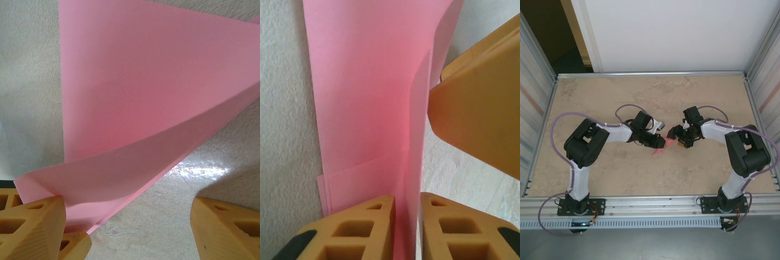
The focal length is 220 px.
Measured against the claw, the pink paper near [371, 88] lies left.
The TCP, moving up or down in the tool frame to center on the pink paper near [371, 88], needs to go 4 cm up.
